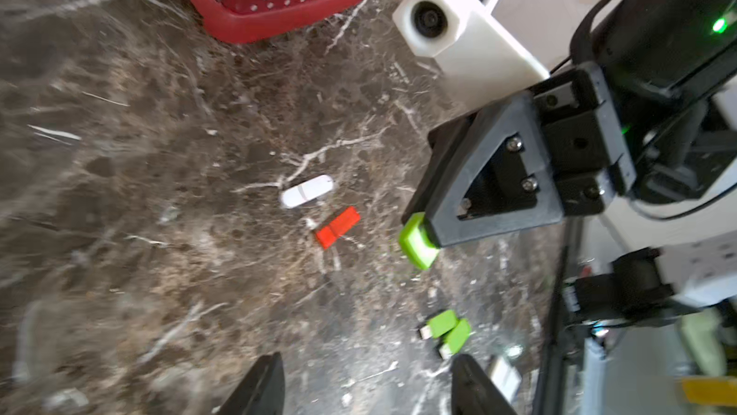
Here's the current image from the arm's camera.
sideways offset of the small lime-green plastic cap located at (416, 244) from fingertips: 0.023 m right.
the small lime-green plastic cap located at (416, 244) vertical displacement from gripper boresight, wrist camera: 0.007 m up.
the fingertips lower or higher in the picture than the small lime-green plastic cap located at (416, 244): Lower.
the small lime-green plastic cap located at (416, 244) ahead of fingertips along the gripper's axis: 0.052 m.
